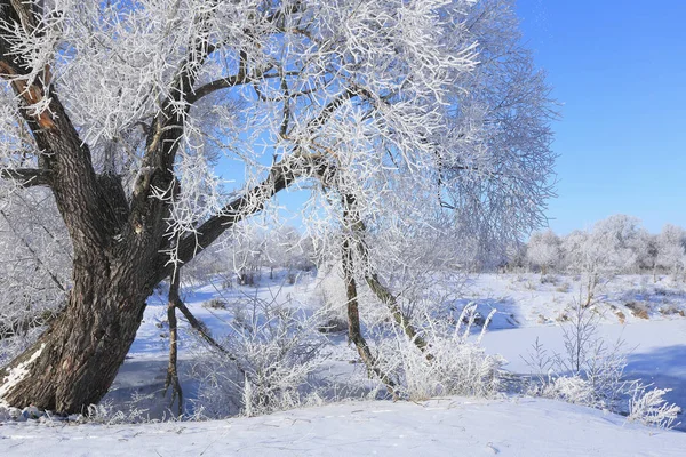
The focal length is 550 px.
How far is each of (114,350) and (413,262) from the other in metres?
4.26

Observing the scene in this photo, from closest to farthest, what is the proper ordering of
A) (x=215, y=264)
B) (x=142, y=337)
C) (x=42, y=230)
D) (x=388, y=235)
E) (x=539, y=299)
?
1. (x=388, y=235)
2. (x=42, y=230)
3. (x=215, y=264)
4. (x=142, y=337)
5. (x=539, y=299)

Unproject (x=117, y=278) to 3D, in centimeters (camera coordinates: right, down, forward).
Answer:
(-196, 43, 479)

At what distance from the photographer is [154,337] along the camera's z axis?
16.3m

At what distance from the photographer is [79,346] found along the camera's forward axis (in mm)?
4727

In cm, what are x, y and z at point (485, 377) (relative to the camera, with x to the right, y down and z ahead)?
(129, 135, 500)

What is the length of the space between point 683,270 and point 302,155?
37.3 m

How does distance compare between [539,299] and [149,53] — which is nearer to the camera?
[149,53]

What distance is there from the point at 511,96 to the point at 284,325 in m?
3.88

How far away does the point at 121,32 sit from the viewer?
3.96 m

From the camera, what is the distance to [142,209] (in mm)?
4879

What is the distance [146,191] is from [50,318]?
3.34 m

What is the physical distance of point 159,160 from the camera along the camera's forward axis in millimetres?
4859

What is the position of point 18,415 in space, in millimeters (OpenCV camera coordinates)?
(-2612, 1506, 4449)

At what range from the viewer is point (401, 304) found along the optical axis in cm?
841

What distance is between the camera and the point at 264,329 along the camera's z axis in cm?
653

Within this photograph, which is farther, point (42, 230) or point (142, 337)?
point (142, 337)

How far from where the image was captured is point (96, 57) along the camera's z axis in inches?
163

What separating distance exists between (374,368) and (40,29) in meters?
4.27

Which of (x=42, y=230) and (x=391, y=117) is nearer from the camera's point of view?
(x=391, y=117)

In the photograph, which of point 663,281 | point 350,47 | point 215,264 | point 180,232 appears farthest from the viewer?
point 663,281

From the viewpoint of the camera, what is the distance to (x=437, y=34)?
509cm

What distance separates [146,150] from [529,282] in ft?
79.9
